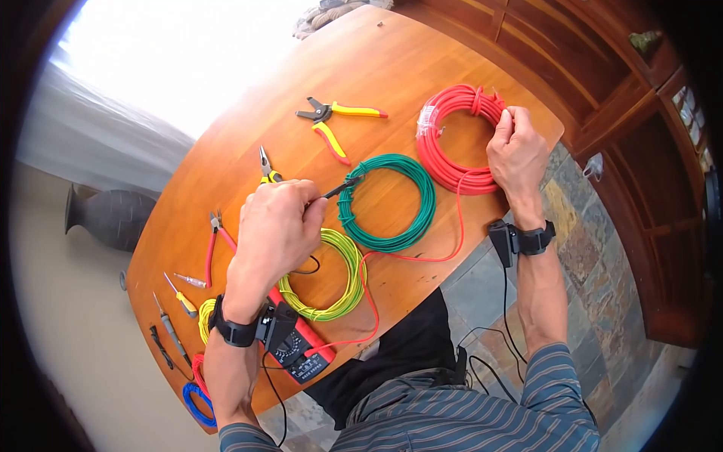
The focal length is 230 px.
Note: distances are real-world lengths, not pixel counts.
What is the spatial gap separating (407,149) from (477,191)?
0.129 m

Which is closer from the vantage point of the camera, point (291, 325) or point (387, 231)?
point (291, 325)

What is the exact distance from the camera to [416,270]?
1.051 ft

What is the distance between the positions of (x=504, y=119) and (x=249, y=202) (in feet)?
1.097

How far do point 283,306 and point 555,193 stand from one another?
1342mm

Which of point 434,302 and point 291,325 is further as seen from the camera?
point 434,302

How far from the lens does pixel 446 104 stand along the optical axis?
303 mm

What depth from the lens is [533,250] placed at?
246 millimetres

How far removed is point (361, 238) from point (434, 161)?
149mm

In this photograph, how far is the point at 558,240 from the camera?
873 millimetres

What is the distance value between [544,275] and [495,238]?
0.093 metres

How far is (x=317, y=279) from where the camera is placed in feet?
1.126

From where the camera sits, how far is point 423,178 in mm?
316

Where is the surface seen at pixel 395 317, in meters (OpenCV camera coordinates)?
(0.050, 0.133, 0.318)

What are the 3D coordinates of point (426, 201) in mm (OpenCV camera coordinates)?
(91, -34, 314)

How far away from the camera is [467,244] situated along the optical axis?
1.019ft

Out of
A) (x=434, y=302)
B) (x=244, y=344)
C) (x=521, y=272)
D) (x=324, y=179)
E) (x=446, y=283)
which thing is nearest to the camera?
(x=244, y=344)

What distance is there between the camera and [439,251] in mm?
318

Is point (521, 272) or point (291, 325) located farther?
point (521, 272)

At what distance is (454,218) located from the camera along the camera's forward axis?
12.56 inches

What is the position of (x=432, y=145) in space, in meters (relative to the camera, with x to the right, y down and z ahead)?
(0.101, -0.114, 0.303)

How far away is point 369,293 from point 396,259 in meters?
0.064

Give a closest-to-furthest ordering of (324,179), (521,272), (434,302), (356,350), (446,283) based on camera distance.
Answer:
1. (521,272)
2. (356,350)
3. (324,179)
4. (434,302)
5. (446,283)
